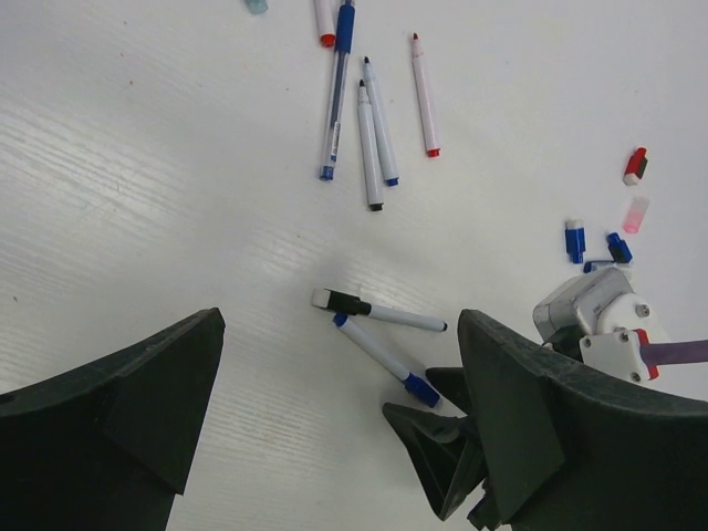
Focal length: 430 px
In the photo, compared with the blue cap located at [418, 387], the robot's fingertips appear higher.
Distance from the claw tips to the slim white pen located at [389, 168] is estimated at 175 millimeters.
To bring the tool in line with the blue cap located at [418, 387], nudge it right.
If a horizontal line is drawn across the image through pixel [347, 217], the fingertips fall below it.
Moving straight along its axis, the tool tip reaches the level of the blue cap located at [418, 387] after 50 millimeters.
